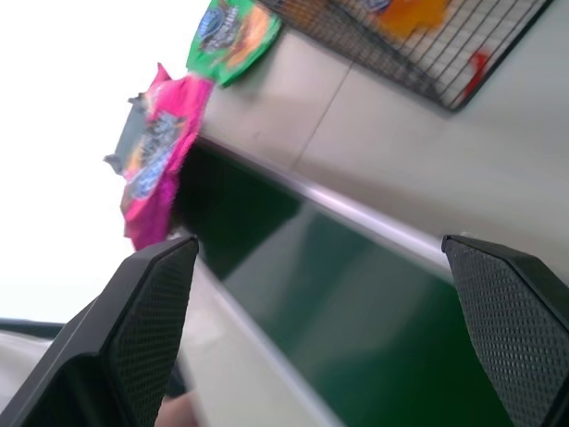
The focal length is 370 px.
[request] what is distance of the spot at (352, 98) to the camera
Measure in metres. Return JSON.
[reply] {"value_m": 0.313}
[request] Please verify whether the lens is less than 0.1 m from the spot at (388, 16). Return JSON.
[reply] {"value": false}
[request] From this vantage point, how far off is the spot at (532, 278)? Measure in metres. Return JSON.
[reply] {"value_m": 0.069}
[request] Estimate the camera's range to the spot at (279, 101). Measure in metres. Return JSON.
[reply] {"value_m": 0.390}
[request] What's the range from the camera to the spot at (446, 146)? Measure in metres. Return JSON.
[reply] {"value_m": 0.231}
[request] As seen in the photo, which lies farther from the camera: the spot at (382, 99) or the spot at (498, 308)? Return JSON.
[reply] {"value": "spot at (382, 99)"}
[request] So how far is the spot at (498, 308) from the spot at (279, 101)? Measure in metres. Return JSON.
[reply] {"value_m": 0.348}
